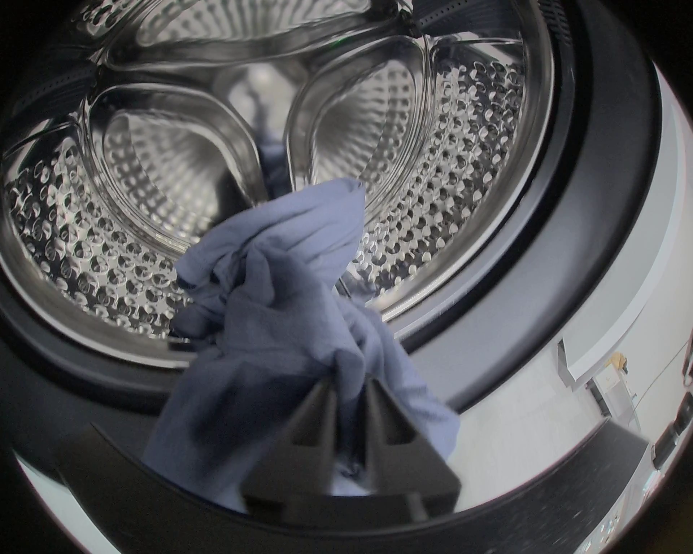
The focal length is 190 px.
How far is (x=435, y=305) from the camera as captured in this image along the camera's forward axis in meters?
0.121

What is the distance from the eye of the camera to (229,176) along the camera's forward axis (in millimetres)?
203

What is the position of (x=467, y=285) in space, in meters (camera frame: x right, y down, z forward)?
(0.082, 0.006, 0.114)

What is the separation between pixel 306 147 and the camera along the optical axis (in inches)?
8.35

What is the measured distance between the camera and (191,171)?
17.6 cm

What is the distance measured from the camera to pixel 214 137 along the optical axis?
165 millimetres

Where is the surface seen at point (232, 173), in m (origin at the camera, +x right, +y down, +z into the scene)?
(-0.148, -0.134, 0.202)

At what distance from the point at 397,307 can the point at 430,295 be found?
0.025 meters

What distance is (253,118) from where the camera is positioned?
169mm

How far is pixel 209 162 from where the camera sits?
0.181 metres

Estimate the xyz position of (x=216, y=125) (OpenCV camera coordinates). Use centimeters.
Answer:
(-15.5, -18.0, 15.6)

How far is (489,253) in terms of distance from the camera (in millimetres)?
106

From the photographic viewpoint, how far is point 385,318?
0.133m
